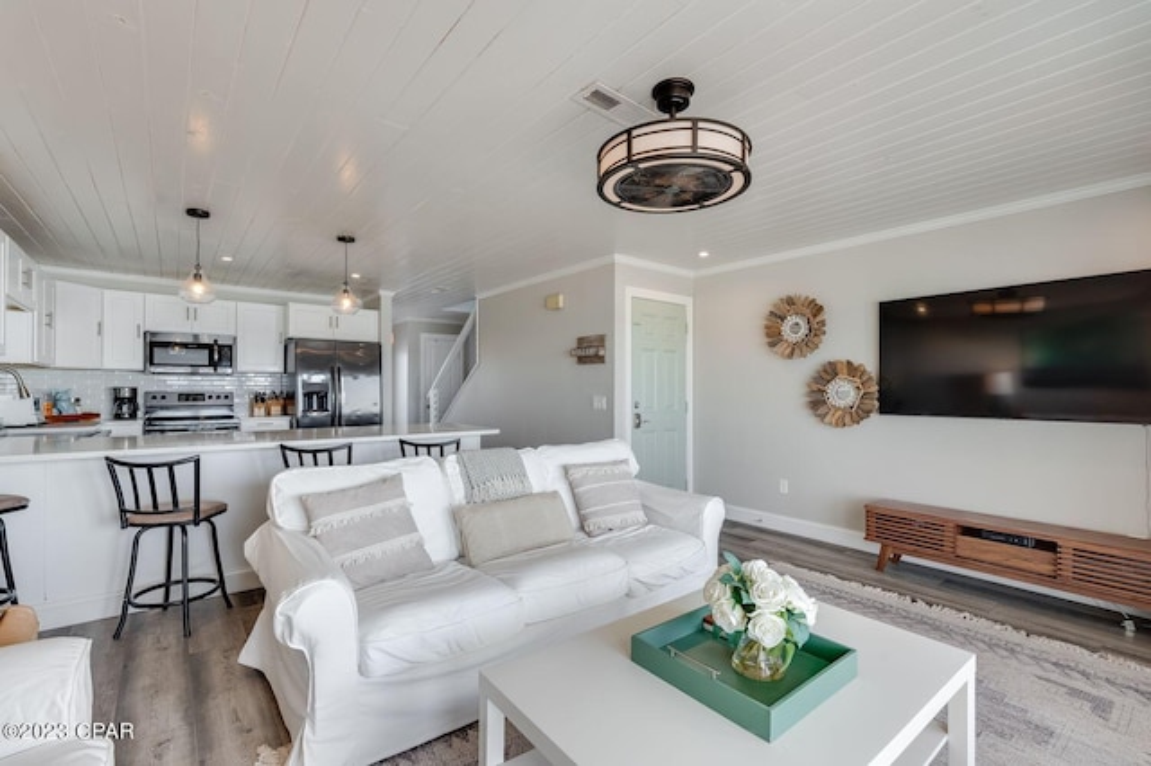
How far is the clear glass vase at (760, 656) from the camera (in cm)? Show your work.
Edge pixels: (731, 657), (794, 657)
True size ≈ 16.7 cm
Size in the image = 794 - 731 = 63 px
Focal length ≈ 540 px
Depth = focal length · true size / size in the image = 540 · 16.7 / 63 = 143.1 cm
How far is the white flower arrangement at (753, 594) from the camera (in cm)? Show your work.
Edge pixels: (708, 580), (808, 637)
True size ≈ 30.5 cm
Size in the image = √((808 - 708)² + (637 - 580)²) = 115 px
Depth = focal length · true size / size in the image = 540 · 30.5 / 115 = 143.2 cm
